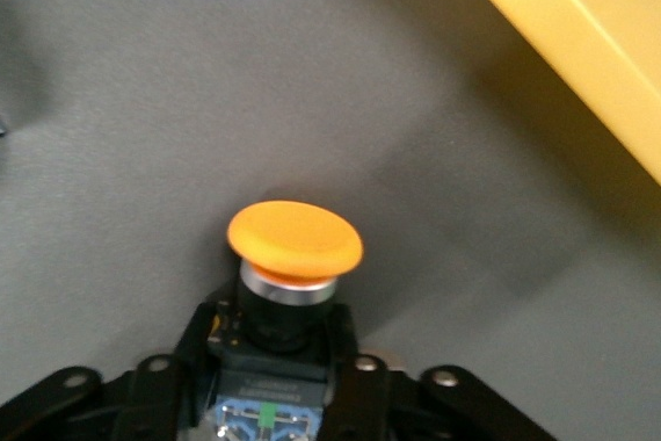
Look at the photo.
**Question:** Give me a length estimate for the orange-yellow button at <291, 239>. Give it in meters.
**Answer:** I make the orange-yellow button at <291, 239> about 0.039 meters.

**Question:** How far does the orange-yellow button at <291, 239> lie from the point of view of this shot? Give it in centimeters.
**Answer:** Close to 13.0 centimeters.

